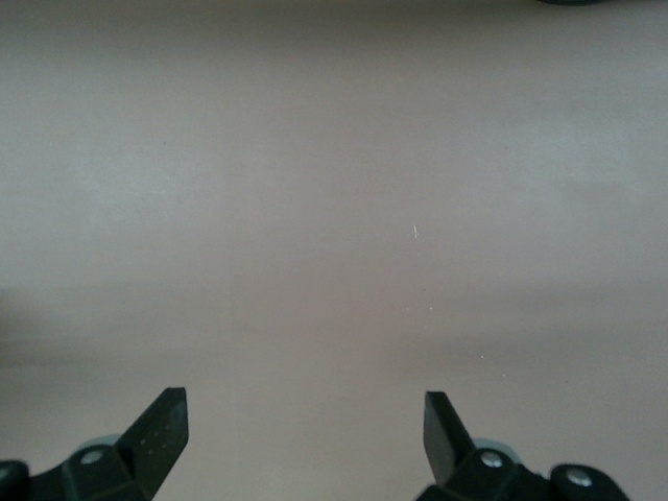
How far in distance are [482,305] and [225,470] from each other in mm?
438

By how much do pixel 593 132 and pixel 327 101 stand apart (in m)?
0.360

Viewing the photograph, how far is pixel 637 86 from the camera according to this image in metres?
0.533

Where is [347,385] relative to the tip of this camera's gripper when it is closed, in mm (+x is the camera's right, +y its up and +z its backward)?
(25, -129, -407)

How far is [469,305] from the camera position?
56.0 cm

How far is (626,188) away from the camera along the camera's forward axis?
545 mm

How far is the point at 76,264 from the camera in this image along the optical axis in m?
0.556

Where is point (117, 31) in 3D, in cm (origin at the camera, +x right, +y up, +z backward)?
(-29.0, 29.2, -52.9)

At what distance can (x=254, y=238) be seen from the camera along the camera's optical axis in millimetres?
552

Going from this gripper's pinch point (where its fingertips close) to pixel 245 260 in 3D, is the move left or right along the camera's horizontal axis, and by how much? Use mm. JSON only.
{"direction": "left", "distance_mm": 114}

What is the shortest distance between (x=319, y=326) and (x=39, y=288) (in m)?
0.395

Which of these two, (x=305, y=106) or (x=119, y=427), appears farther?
(x=119, y=427)

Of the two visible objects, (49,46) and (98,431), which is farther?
(98,431)

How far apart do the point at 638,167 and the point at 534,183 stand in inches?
5.58

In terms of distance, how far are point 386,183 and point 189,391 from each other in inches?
15.87

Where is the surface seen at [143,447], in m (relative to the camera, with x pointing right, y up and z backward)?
(-0.056, -0.057, -0.116)

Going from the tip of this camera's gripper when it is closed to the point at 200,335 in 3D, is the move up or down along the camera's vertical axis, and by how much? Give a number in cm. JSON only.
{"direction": "down", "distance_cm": 5.7}

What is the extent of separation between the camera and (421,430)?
0.576m

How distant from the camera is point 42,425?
0.575 m

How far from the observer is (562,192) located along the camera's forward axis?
0.546 metres

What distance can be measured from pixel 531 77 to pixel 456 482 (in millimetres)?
571

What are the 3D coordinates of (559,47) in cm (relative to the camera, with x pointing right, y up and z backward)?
(29.5, 27.1, -52.9)

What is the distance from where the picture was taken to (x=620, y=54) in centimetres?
53.0

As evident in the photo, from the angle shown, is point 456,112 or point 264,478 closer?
point 456,112

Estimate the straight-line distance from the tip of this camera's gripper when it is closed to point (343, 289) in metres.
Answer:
0.395
